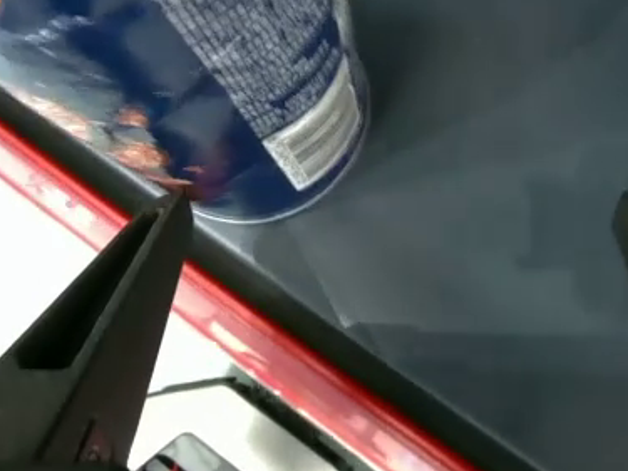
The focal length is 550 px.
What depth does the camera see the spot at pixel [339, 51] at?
10.8 cm
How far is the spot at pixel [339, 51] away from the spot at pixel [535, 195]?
6.8 cm
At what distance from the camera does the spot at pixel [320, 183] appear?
14.4 cm
